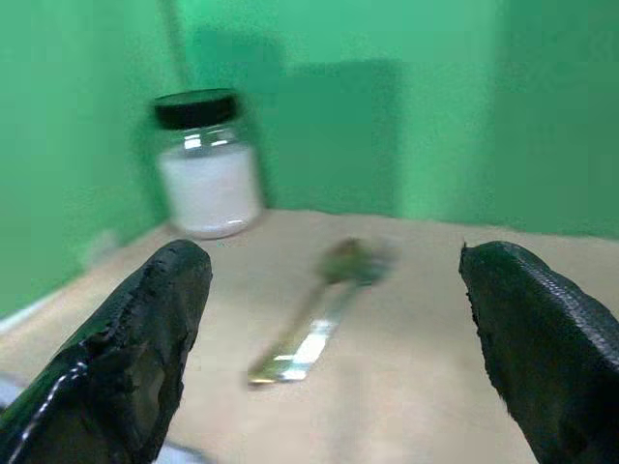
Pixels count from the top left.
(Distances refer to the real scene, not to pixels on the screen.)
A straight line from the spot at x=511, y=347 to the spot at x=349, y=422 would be 7.5 inches long.
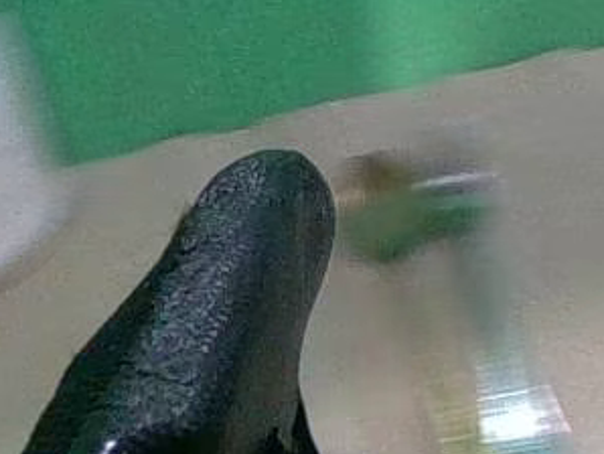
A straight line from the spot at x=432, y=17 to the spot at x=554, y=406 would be 8.8 inches long.
